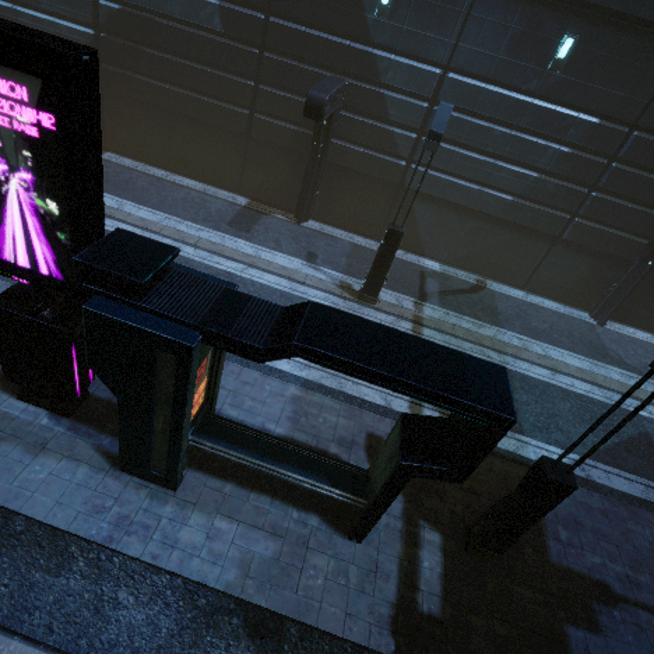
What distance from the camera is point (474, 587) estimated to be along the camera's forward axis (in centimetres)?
780

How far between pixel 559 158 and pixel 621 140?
1.66m

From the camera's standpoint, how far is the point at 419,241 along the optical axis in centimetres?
1847

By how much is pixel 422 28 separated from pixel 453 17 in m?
0.88

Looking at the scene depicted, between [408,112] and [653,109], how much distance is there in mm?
7140

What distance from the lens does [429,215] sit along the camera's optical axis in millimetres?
17891

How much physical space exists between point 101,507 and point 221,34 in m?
15.6

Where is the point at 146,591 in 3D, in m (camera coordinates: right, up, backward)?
(-2.86, -4.19, -6.45)

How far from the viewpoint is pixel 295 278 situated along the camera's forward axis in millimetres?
14498

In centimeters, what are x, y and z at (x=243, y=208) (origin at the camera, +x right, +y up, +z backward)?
(-333, 452, -1767)

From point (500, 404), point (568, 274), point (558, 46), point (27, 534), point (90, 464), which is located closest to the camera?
point (500, 404)

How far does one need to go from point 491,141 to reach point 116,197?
1287 cm

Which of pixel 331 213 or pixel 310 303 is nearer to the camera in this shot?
pixel 310 303

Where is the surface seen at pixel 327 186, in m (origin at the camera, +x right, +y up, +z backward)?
(-0.09, 5.32, -17.92)

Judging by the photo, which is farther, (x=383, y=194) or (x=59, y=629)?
(x=383, y=194)

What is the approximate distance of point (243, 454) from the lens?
735 centimetres

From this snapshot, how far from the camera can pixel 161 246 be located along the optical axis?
21.0ft

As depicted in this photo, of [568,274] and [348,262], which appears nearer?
[348,262]

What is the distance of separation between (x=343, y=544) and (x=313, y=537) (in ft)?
1.77

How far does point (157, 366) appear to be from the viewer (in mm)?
5959

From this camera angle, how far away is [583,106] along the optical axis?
1543cm

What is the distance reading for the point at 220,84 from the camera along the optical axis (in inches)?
647

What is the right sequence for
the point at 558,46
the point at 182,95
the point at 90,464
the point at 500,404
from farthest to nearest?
the point at 182,95, the point at 558,46, the point at 90,464, the point at 500,404
